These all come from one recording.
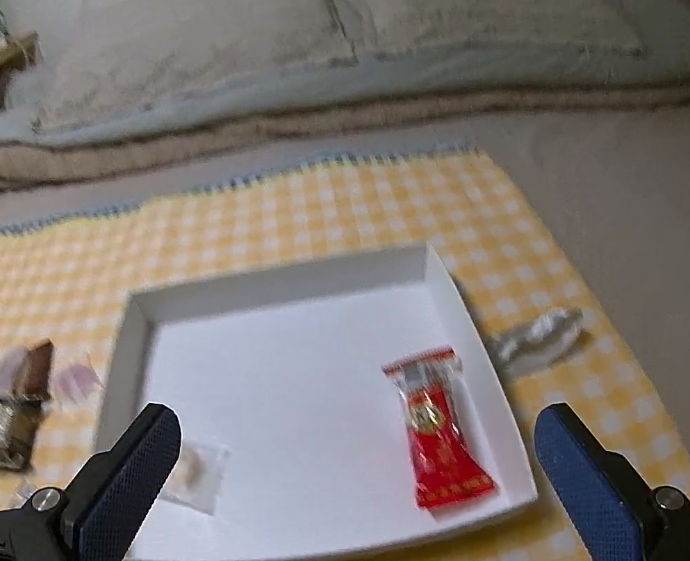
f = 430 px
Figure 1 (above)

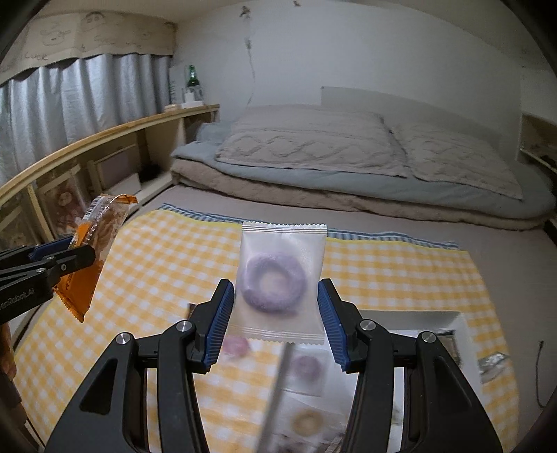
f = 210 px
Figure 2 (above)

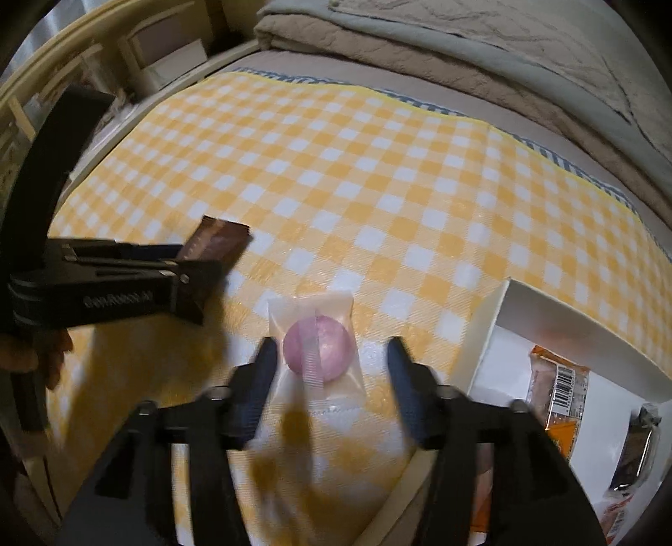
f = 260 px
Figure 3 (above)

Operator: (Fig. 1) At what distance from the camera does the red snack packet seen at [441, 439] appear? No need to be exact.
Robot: 284 millimetres
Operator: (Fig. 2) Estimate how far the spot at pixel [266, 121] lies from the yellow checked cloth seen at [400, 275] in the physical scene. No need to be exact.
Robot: 735 millimetres
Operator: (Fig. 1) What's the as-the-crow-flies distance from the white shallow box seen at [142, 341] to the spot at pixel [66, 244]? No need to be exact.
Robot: 284 millimetres
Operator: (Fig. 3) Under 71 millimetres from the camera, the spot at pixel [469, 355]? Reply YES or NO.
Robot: NO
